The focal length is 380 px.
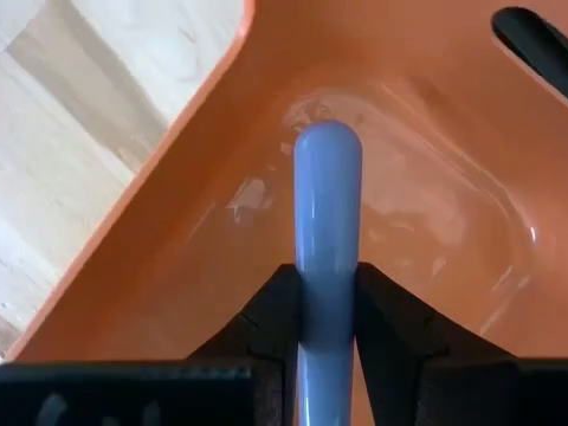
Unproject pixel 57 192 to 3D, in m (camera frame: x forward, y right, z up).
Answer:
(0.146, -0.085, 0.008)

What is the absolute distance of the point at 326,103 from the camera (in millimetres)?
138

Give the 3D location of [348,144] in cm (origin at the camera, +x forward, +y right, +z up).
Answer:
(9.4, 1.6, 1.7)

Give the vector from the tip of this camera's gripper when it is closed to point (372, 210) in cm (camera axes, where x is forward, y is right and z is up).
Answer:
(3.2, 2.0, 2.1)

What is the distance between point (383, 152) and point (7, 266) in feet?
0.493

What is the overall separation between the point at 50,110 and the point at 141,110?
34mm

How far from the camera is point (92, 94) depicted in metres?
0.142

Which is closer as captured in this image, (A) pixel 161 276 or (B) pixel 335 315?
(B) pixel 335 315

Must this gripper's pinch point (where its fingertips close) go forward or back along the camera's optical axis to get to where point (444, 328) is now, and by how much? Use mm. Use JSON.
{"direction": "back", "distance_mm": 42}

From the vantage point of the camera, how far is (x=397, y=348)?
2.63 inches

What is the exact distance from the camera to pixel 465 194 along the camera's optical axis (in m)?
0.139

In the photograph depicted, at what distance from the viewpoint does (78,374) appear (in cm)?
3.4

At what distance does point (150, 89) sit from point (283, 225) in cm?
6.9

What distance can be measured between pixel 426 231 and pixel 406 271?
0.66 inches

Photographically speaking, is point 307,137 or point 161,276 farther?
point 161,276

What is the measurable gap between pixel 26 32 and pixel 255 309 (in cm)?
13.8

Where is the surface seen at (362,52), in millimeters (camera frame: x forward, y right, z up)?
(135, 28, 57)

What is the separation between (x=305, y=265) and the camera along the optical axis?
9.5 centimetres

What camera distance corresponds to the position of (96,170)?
0.145 m

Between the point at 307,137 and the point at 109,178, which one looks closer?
the point at 307,137

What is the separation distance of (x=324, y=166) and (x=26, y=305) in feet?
0.439

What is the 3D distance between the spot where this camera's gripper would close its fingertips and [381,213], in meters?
0.045

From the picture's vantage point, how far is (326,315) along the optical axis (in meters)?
0.094

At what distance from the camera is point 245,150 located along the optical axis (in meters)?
0.141

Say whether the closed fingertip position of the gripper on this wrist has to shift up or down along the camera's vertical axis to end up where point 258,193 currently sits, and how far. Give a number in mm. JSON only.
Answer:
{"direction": "up", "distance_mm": 27}
